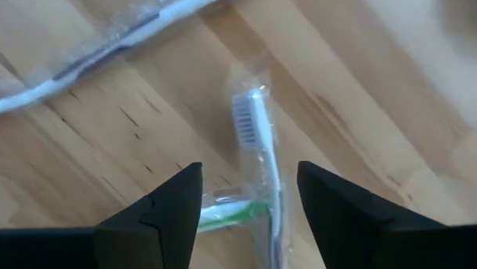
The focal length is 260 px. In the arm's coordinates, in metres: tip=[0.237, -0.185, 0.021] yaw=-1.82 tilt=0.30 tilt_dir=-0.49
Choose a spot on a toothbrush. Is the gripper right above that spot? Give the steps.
Toothbrush: at (253, 129)
Going straight down, the gripper lands at: (245, 156)
Offset right in the image ≈ 0.005 m
Offset up in the image ≈ 0.015 m
Image right, in the arm's axes = (cos(yaw), sin(yaw)) = (cos(-1.82), sin(-1.82)) = (-0.247, -0.969)
Image up, in the arm's axes = (-sin(yaw), cos(yaw)) = (0.969, -0.247)
Move = offset right * image right + offset up * image up = 0.005 * (-0.247, -0.969) + 0.015 * (0.969, -0.247) = (0.013, -0.009) m
Goal = tip + move = (0.237, -0.185) + (0.013, -0.009) = (0.250, -0.194) m
Distance to move = sqrt(0.013^2 + (-0.009)^2) = 0.016 m
Lined up (within 0.02 m)? 0.016 < 0.02, so yes
